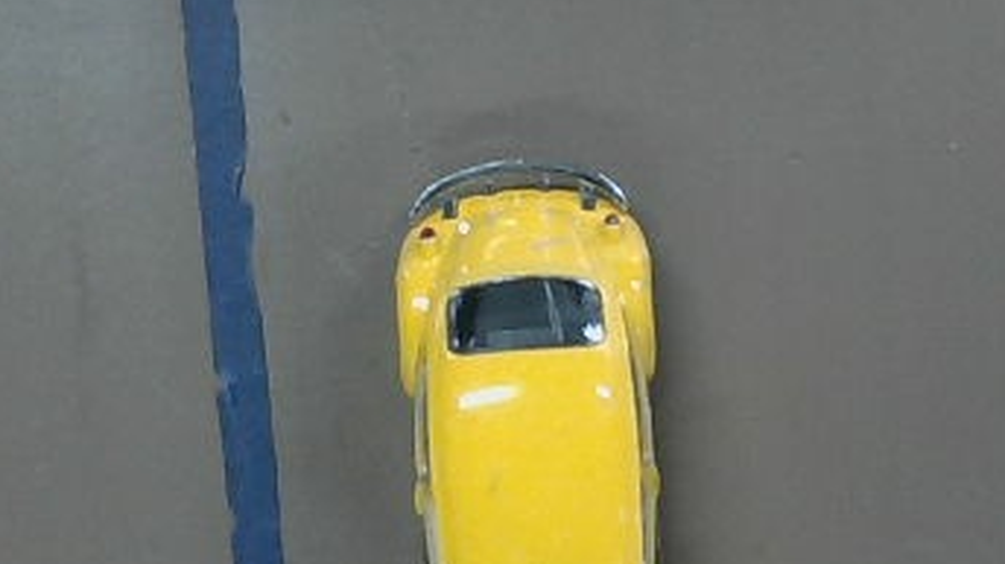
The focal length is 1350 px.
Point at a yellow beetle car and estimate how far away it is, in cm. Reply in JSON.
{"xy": [524, 264], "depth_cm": 24.0}
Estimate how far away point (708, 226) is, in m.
0.271
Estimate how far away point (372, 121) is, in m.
0.267
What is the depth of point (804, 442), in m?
0.275
